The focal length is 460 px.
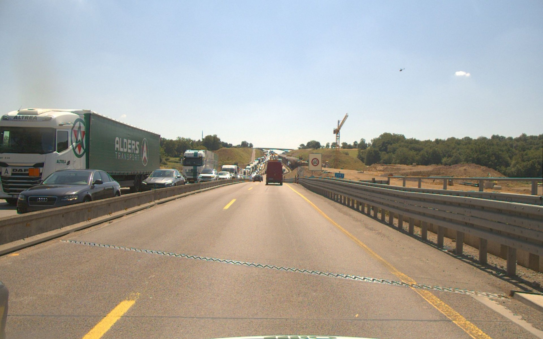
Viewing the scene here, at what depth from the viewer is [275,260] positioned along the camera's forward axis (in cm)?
776

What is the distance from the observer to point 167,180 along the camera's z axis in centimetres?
2541

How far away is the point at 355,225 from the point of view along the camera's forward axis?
13.1 metres

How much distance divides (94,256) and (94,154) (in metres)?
14.8

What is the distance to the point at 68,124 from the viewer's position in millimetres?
18672

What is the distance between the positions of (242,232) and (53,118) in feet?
36.5

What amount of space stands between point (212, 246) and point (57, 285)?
3.49m

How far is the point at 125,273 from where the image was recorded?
21.6 ft

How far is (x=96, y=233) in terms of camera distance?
415 inches

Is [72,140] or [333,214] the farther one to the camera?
[72,140]

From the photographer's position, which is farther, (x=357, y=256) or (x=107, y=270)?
(x=357, y=256)

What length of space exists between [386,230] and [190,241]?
5.33 metres

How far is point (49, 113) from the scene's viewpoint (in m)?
18.6

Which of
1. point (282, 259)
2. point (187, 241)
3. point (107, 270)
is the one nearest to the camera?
point (107, 270)

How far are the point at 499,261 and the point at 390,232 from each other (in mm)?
3685

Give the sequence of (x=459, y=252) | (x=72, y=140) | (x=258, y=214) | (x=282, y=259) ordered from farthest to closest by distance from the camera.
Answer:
(x=72, y=140) → (x=258, y=214) → (x=459, y=252) → (x=282, y=259)

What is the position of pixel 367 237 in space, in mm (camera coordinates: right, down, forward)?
(2165, 1597, 10844)

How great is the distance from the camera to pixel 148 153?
3115 cm

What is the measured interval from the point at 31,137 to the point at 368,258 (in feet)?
54.5

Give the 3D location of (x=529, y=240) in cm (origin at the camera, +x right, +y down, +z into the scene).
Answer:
(358, 99, 646)

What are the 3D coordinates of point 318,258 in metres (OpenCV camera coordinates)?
(0.74, 1.53, 7.99)

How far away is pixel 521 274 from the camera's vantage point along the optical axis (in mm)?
7152

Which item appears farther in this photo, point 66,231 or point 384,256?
point 66,231
